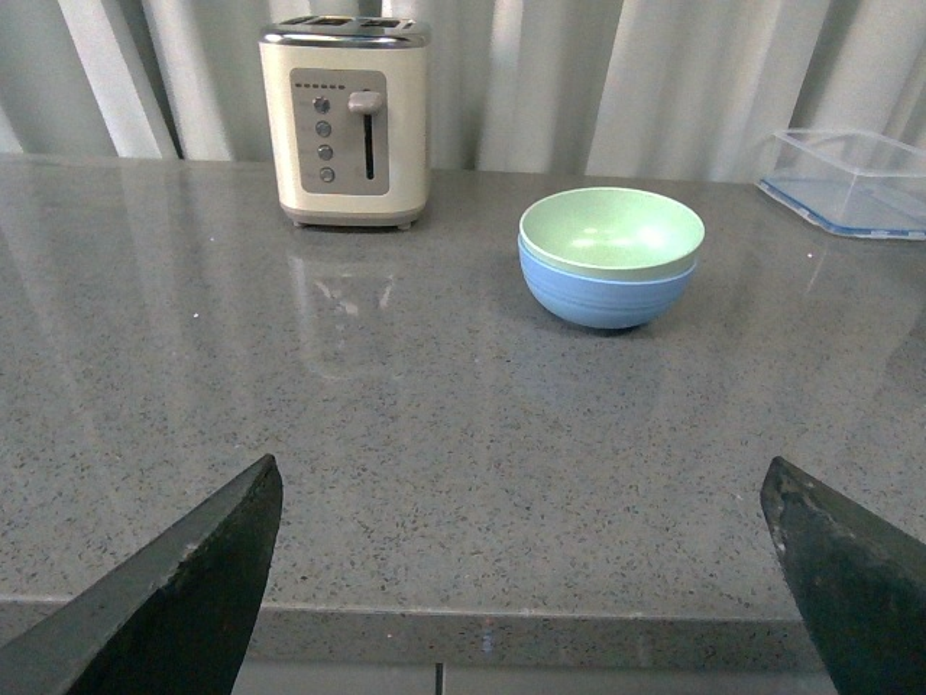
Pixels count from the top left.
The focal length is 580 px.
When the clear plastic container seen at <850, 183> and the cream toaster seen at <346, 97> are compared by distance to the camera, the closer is the cream toaster.
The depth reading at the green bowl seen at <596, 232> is 49 cm.
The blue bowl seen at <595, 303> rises 5 cm from the counter.
